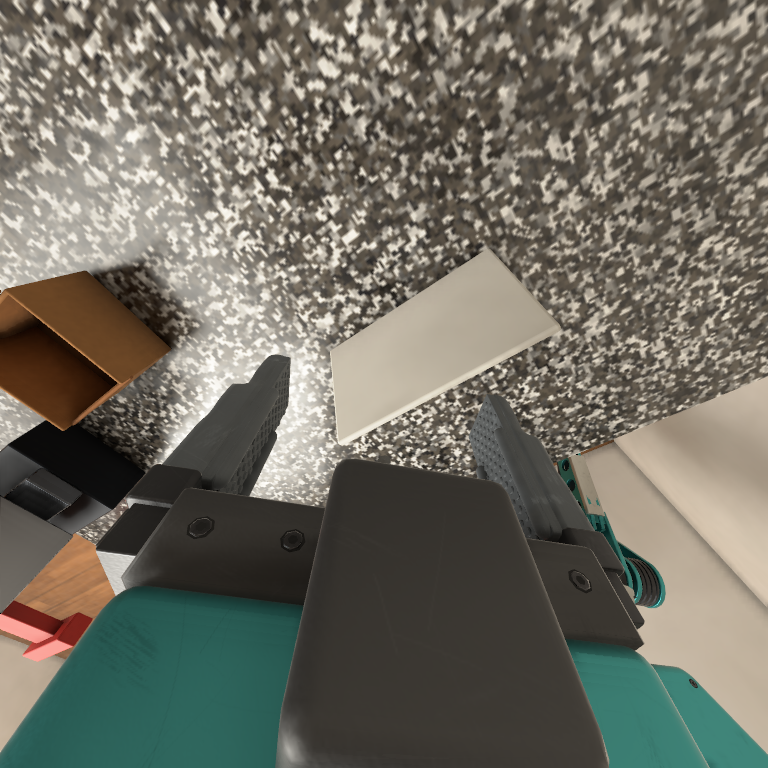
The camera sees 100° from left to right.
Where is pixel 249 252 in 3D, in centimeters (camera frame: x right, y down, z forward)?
(-10.0, -9.8, 23.5)

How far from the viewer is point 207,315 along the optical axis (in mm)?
261

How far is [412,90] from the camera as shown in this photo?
18.8cm

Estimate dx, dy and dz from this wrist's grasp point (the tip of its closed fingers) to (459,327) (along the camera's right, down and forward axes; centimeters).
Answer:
(4.5, -4.2, 3.3)

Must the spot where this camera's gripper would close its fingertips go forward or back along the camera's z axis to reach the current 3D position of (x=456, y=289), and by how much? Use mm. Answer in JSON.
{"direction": "forward", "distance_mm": 53}

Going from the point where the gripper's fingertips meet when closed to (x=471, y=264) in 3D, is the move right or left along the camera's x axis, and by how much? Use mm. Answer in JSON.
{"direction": "right", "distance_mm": 59}

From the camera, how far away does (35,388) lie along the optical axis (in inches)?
9.64

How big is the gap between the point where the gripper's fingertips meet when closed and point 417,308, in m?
0.09

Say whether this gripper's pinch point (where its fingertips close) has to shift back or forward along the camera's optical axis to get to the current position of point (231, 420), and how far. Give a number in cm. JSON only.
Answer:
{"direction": "back", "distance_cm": 5.6}

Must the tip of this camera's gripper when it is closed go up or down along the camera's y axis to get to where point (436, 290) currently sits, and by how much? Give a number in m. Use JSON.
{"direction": "up", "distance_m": 0.073}

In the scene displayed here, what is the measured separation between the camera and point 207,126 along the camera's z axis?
19.9cm

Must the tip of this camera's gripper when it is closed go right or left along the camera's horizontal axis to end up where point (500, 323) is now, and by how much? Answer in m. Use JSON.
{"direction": "right", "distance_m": 0.064}

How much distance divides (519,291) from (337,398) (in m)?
0.13

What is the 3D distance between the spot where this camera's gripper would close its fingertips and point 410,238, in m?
0.13

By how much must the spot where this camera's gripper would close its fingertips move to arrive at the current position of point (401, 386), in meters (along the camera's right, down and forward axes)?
(0.010, -0.006, 0.034)

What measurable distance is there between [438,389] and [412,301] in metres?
0.08

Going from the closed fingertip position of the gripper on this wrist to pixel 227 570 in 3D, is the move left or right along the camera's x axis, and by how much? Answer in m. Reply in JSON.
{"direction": "left", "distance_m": 0.028}

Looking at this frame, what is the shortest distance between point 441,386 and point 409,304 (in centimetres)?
8.2

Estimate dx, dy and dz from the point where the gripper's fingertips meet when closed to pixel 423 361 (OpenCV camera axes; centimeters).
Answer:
(2.3, -2.1, 3.5)

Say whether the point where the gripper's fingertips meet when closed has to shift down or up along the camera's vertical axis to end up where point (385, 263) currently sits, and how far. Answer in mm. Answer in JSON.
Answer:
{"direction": "up", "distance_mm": 98}
